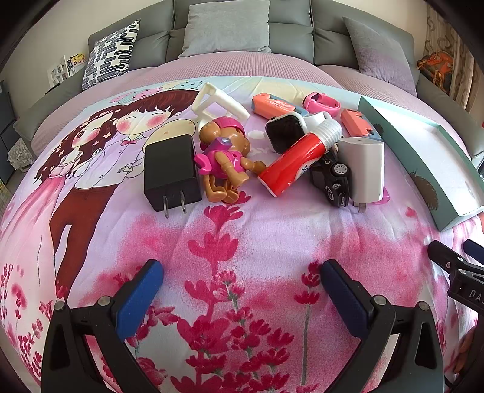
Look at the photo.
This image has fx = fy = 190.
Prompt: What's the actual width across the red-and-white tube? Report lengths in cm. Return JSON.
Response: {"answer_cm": 1.8}

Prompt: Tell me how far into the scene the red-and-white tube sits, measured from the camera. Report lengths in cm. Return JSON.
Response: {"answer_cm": 12.0}

